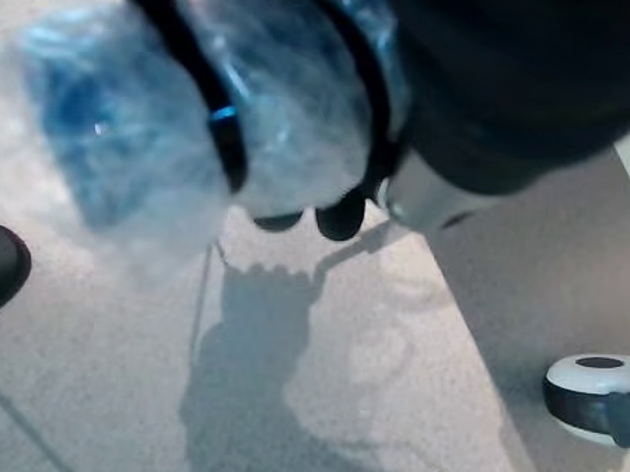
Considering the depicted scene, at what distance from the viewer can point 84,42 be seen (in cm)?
8.7

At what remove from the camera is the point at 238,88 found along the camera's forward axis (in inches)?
2.87

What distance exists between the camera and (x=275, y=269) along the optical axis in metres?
0.42

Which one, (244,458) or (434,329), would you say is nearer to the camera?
(244,458)

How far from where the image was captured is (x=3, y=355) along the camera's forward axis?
0.35 m

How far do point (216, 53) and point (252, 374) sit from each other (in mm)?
357

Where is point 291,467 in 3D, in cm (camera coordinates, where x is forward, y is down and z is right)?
(38.8, 20.3, -2.0)

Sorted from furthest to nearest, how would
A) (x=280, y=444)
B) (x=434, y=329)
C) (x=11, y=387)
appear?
(x=434, y=329)
(x=280, y=444)
(x=11, y=387)

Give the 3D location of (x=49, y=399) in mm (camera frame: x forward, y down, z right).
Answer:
(349, 127, -206)

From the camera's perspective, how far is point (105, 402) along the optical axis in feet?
1.18

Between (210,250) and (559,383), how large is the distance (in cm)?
37.3

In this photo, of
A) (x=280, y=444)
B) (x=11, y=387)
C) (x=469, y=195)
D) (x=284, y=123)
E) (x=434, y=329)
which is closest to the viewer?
(x=284, y=123)

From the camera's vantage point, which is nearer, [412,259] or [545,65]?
[545,65]

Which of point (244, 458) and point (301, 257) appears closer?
point (244, 458)

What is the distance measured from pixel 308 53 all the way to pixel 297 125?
0.01 meters

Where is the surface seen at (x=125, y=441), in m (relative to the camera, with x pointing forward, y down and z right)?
(0.357, 0.164, -0.151)

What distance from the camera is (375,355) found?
429 millimetres

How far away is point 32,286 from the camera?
362 millimetres

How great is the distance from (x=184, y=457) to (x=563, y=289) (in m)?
0.45

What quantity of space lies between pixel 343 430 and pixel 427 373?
103mm

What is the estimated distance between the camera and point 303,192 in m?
0.09

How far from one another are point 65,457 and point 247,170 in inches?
14.49

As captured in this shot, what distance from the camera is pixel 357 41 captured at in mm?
82
